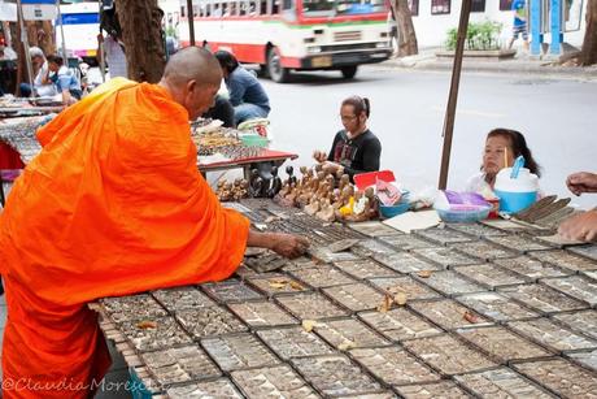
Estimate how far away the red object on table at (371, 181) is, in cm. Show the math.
Edge pixels: (354, 183), (394, 173)
Actual size ≈ 21.6 cm
Size in the image = √((394 - 354)² + (183 - 173)²) = 41 px
Focal length ≈ 690 px
Distance from the camera = focal length × actual size / size in the image = 690 × 21.6 / 41 = 363.5 cm
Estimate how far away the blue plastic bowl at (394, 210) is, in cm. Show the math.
Edge pixels: (379, 211), (410, 208)
Actual size ≈ 15.5 cm
Size in the image = √((410 - 379)² + (211 - 208)²) = 31 px
Distance from the camera = focal length × actual size / size in the image = 690 × 15.5 / 31 = 345.0 cm
